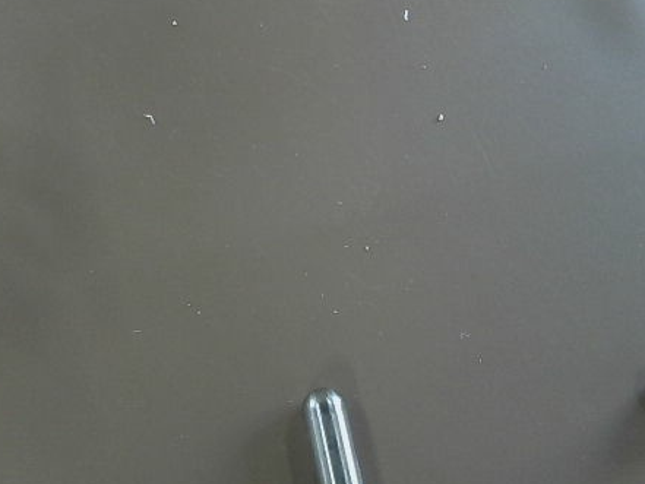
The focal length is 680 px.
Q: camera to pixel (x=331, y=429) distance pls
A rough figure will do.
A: Roughly 14 inches.
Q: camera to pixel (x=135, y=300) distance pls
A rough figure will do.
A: Roughly 15 inches.
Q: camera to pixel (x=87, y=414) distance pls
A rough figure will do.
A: Roughly 14 inches.
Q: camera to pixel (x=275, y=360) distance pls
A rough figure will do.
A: Roughly 15 inches.
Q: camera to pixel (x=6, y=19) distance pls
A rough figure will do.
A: Roughly 15 inches.
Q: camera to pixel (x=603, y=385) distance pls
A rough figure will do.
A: Roughly 16 inches.
